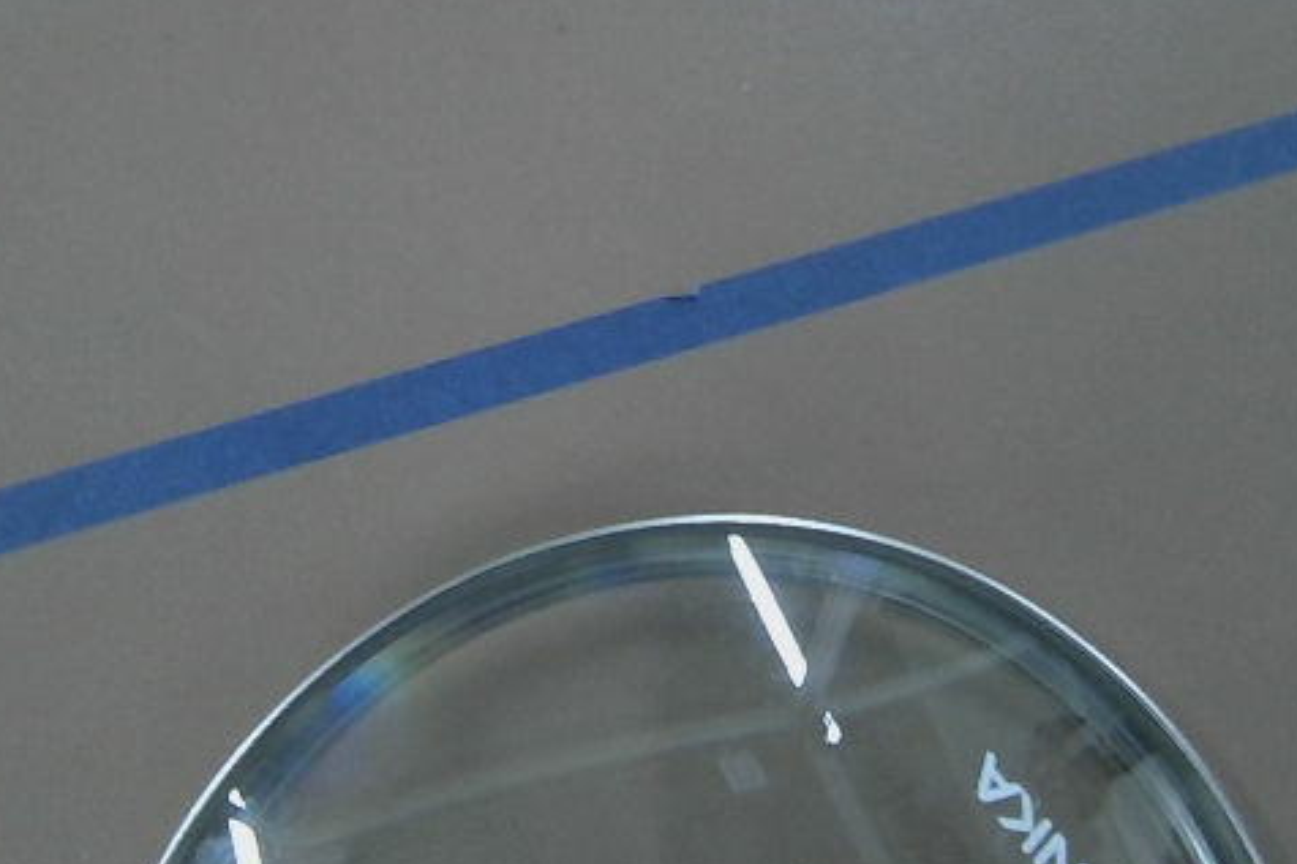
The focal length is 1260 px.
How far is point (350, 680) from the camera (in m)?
0.196
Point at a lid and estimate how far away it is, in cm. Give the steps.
Location: (731, 805)
Endpoints: (202, 795), (1227, 795)
Apparent size = 1227 - 202 = 1025 px
Real size: about 15.9 cm
Depth = focal length * real size / apparent size = 1260 * 15.9 / 1025 = 19.5 cm
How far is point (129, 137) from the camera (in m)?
0.211
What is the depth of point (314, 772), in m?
0.194
